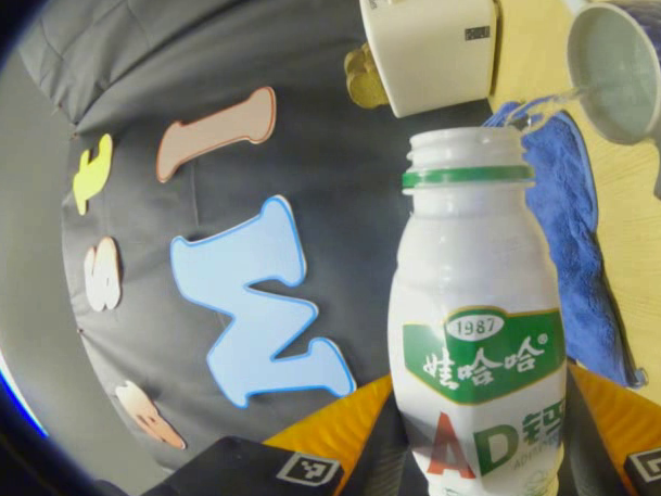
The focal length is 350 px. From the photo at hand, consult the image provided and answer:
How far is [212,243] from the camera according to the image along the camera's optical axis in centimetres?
62.2

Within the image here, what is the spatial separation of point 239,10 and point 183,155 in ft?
1.539

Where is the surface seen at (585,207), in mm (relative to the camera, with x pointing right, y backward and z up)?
(232, -250, 41)

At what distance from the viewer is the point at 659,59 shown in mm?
47

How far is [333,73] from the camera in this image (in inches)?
23.49

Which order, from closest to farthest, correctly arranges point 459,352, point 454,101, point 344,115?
point 459,352, point 454,101, point 344,115

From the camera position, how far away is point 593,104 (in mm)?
93

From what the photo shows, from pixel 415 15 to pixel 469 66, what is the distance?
126mm

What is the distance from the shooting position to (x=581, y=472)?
0.060 metres

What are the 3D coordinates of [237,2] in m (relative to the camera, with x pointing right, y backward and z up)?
(-0.368, -0.721, 0.729)

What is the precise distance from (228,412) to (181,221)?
42.1 cm

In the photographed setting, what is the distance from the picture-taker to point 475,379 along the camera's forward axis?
81 mm

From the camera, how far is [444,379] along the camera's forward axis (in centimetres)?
8.6

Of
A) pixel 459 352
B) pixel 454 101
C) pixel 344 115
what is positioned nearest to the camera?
pixel 459 352

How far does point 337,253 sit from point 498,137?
1.499 feet

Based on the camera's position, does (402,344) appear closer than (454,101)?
Yes

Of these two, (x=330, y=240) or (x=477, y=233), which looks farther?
(x=330, y=240)

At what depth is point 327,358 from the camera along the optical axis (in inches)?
20.33

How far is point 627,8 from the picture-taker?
1.98 inches

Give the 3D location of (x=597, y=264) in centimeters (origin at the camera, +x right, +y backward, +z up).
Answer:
(25.1, -25.6, -2.4)

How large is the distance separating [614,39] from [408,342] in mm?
145

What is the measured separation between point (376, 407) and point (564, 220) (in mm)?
295
